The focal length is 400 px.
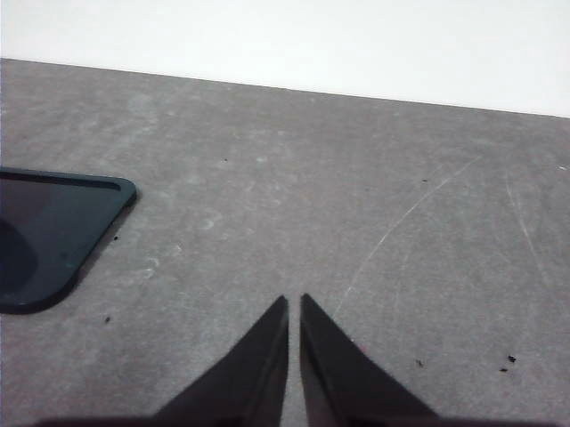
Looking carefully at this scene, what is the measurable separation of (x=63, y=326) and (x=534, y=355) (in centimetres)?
30.0

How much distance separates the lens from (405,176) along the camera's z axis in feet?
1.51

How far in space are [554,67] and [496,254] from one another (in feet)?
1.51

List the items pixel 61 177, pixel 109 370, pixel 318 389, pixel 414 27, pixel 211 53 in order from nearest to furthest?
pixel 318 389 < pixel 109 370 < pixel 61 177 < pixel 414 27 < pixel 211 53

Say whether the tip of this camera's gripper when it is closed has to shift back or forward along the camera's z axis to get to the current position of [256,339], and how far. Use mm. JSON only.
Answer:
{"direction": "back", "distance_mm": 30}

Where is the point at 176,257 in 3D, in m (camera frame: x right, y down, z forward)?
(-0.089, 0.035, 0.310)

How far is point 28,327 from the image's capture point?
0.24 m

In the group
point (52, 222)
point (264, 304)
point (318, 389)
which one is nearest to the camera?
point (318, 389)

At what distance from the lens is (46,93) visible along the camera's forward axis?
56.8cm

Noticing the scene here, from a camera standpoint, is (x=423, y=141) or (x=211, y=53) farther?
(x=211, y=53)

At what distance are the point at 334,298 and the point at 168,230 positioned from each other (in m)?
0.15

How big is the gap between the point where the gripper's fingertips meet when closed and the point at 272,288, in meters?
0.17

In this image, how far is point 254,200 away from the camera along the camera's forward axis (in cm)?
38.9

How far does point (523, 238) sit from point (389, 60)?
0.39 meters

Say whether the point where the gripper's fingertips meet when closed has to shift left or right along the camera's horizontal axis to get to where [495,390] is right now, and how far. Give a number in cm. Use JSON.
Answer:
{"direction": "right", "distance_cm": 12.0}

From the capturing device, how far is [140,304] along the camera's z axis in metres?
0.27

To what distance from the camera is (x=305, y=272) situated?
0.31m

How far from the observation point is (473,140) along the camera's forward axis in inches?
22.51

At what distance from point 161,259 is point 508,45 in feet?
2.01

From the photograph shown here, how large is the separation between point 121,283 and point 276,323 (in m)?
0.22

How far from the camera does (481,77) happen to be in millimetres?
655

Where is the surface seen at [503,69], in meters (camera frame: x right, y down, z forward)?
(0.339, -0.229, 0.646)

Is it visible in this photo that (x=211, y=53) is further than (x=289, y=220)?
Yes

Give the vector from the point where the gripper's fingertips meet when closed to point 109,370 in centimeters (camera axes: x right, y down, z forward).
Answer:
(-10.3, 5.9, 10.3)

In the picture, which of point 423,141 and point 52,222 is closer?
point 52,222

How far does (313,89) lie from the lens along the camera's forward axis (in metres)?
0.68

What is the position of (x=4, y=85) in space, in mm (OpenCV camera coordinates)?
(-416, -184, 582)
